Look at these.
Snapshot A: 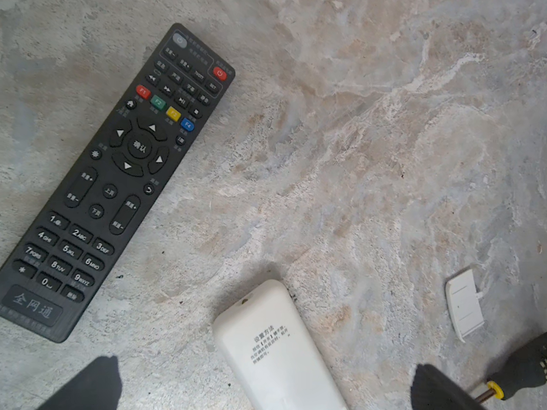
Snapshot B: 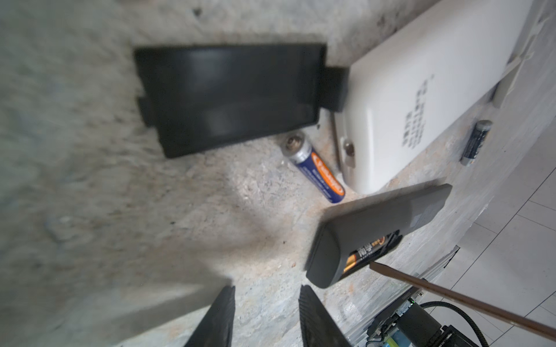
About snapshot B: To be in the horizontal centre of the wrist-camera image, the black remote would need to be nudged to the left.
